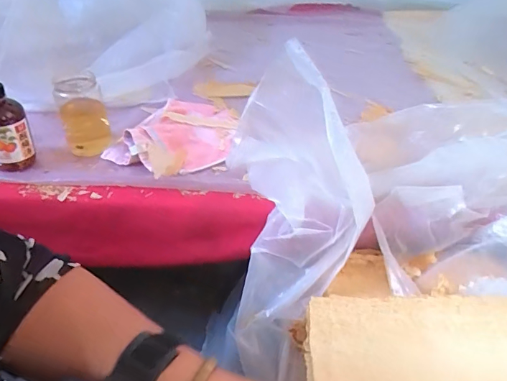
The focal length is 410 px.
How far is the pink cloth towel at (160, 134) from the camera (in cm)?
77.5
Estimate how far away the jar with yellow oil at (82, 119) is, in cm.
72.1
